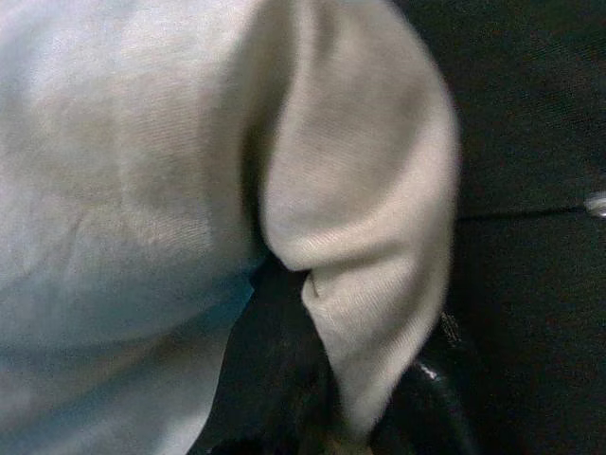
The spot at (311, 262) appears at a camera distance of 0.06 meters.
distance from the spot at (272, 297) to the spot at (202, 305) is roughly 0.02 meters
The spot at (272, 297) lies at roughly 0.06 meters from the camera.
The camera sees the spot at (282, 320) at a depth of 0.06 meters.
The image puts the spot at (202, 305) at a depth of 0.08 meters.
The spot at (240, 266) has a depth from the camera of 0.07 meters.
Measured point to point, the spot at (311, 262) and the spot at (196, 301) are 0.03 meters apart.
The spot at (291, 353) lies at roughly 0.06 meters from the camera.
